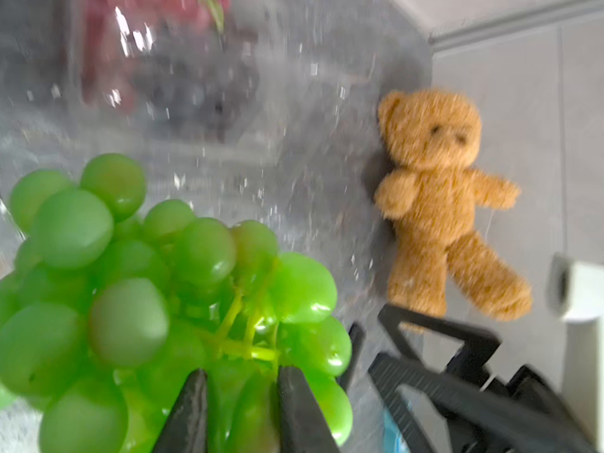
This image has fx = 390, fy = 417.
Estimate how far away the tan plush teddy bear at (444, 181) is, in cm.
50.1
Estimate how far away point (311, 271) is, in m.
0.116
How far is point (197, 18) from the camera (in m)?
0.259
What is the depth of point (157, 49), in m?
0.259
